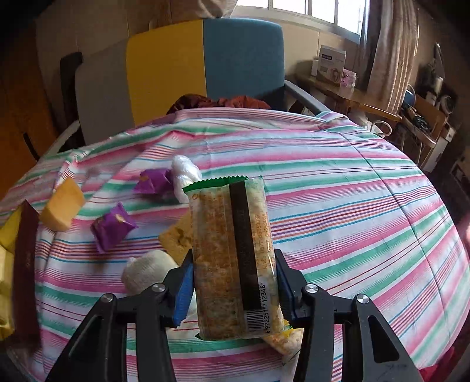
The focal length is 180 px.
Assuming the axes x forward, y left, z up, what is the location of the white plastic ball in inches relative to the camera?

(8.7, 2.4, 1.4)

Determine the vector, in inches, from the camera's origin to the snack bar packet, with components along x forward, y left, z up.

(3.9, 0.0, -1.0)

What are the camera-frame x, y, z coordinates of the cream gauze roll, in inches? The axes are x forward, y left, z up.

(5.3, 2.8, -2.2)

In the camera's frame, with x forward, y left, z up, what is the (x, y, z) position of the brown sponge in inches?

(6.5, 2.0, -1.2)

